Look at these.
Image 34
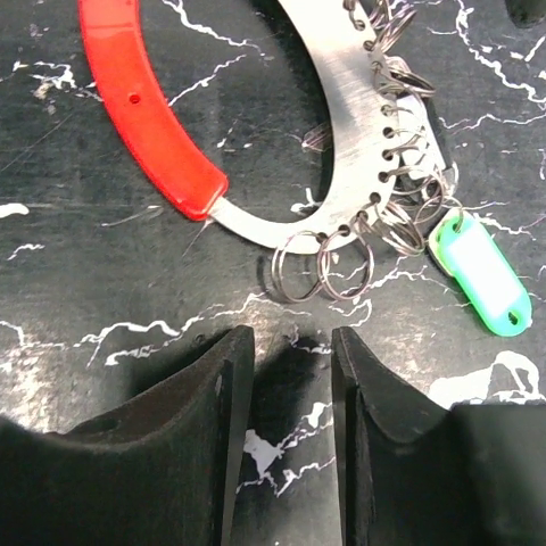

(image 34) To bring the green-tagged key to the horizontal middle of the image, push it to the left.
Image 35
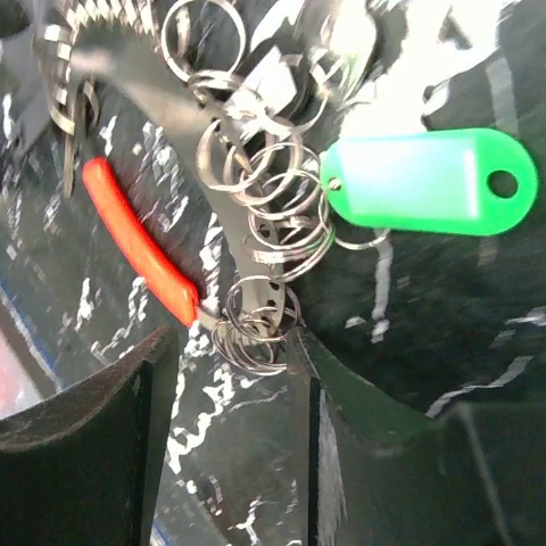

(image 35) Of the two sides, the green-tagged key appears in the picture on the right.
